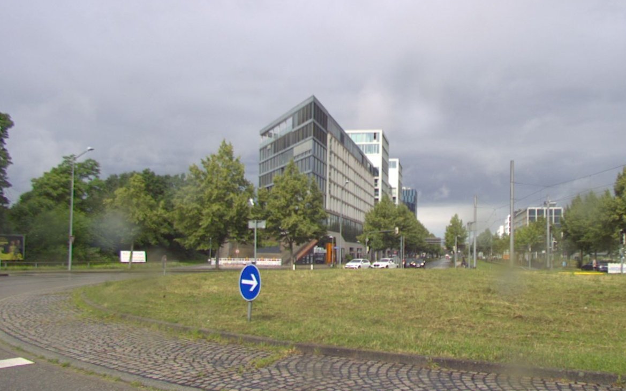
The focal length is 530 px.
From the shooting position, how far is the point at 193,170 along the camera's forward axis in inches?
2287

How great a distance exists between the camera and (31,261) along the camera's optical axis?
2425 inches

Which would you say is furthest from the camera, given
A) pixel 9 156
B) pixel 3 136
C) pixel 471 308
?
pixel 9 156

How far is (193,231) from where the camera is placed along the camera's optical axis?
2202 inches

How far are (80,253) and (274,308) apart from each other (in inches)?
2326

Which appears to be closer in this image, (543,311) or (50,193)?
(543,311)

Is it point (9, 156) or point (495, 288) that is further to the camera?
point (9, 156)

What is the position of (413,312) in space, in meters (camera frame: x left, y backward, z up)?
(-1.95, -10.08, -2.19)

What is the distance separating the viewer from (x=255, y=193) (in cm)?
6234

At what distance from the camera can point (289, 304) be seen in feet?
38.3

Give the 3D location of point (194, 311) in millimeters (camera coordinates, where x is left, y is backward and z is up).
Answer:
(2186, -10160, -2113)

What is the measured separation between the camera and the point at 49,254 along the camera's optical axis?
61686 millimetres

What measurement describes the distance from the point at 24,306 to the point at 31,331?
4.78 m

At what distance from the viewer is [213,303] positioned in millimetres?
12542

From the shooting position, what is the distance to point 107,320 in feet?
34.2

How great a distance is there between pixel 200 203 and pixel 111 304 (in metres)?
44.3

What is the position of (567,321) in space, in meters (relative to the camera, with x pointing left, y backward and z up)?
(-4.31, -8.55, -2.07)

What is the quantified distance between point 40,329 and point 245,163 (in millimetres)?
51087

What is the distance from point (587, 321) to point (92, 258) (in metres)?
70.4

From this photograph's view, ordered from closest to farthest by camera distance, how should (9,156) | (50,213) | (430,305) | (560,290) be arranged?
(430,305) → (560,290) → (50,213) → (9,156)

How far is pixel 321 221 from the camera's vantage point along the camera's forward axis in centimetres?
6217

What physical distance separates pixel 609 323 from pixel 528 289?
7158mm

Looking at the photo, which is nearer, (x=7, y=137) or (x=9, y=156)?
(x=7, y=137)
